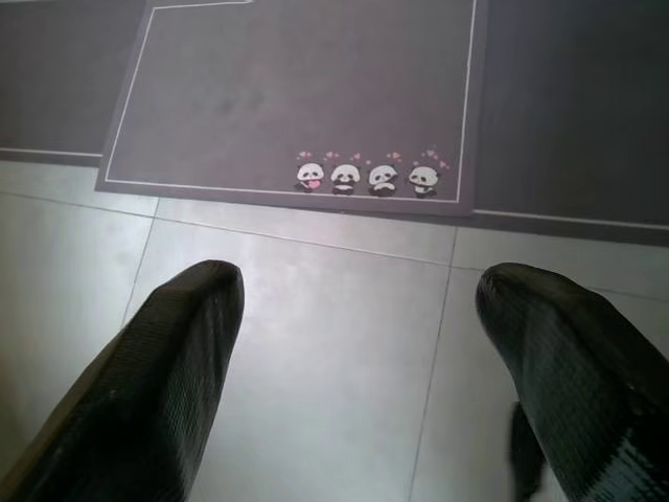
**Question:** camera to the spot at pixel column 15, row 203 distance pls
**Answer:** 0.889 m

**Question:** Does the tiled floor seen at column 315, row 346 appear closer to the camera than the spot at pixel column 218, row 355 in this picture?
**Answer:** no

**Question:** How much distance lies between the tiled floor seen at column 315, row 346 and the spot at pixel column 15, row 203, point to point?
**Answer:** 0.724 m

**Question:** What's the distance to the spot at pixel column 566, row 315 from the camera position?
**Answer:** 0.069 m

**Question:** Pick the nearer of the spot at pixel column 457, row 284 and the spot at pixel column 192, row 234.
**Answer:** the spot at pixel column 457, row 284

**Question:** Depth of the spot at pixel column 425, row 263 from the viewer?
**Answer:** 0.652 m

